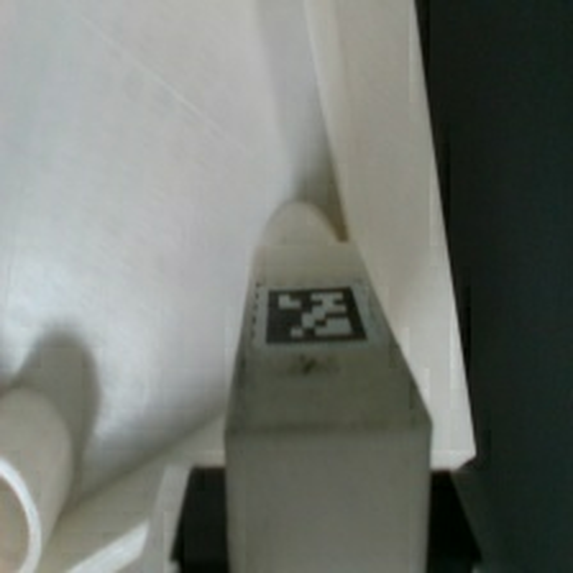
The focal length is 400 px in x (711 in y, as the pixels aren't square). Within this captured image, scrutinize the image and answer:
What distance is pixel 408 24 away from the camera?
0.111m

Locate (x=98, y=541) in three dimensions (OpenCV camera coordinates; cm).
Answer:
(-6.9, 5.2, 14.5)

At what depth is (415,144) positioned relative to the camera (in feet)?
0.386

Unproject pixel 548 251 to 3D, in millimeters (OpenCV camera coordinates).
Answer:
(98, -6, 154)

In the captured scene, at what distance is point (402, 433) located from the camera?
6.1cm

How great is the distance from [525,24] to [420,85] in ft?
0.175

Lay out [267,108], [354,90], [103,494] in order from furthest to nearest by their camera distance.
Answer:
[103,494], [267,108], [354,90]

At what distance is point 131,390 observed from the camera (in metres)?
0.158

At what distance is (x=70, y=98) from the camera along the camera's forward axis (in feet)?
0.451

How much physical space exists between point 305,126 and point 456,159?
5.5 cm

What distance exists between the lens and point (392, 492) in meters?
0.062

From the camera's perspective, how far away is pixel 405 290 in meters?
0.126

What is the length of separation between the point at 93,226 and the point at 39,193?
0.062 feet

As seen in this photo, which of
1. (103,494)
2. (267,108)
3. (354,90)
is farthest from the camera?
(103,494)

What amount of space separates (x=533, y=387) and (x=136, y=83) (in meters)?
0.165

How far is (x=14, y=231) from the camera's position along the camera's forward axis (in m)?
0.145

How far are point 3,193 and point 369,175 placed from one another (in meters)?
0.127

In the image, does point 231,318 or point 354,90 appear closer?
point 354,90

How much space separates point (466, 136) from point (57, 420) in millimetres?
165

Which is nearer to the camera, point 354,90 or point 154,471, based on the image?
point 354,90

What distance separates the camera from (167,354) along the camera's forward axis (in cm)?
15.6

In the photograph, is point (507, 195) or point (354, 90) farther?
point (507, 195)

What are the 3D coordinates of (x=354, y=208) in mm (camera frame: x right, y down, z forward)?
(19, -12, 121)
